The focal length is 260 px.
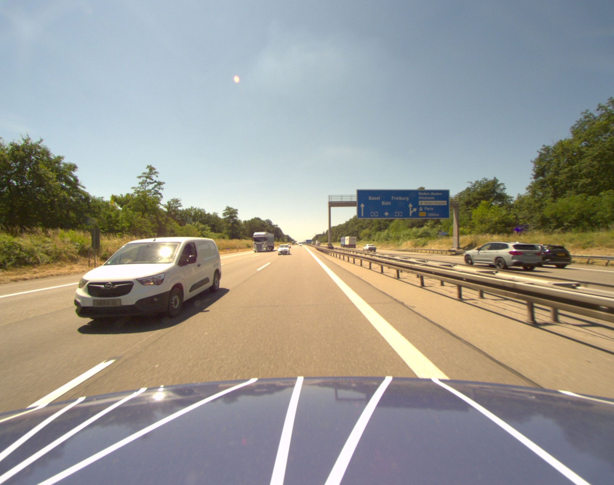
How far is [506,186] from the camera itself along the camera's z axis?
66451mm

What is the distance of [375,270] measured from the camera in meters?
14.6

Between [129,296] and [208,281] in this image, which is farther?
[208,281]

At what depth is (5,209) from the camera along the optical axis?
25052 millimetres

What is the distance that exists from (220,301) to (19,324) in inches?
175

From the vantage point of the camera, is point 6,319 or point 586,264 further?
point 586,264

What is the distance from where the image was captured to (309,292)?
340 inches

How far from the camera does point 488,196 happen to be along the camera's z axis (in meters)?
60.2

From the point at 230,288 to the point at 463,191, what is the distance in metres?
78.4

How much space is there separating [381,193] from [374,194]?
109cm

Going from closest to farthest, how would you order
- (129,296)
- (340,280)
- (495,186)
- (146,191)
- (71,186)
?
(129,296) < (340,280) < (71,186) < (146,191) < (495,186)

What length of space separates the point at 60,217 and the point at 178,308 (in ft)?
116

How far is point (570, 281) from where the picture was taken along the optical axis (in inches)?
454

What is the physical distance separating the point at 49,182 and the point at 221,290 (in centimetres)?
2893

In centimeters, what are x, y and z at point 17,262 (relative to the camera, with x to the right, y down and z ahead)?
(-1652, 115, 1446)

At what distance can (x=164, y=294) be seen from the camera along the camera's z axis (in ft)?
17.2

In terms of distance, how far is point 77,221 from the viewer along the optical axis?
1166 inches

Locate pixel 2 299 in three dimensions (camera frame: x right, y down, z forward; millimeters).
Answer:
(-10611, 1992, 8795)

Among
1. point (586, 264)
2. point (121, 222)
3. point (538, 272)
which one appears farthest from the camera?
point (121, 222)

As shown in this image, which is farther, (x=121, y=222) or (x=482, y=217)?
(x=482, y=217)

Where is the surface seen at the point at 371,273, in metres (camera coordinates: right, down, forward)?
(3.25, 1.58, 13.26)

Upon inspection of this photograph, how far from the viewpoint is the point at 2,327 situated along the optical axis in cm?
558

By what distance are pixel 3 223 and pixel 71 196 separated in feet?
30.4
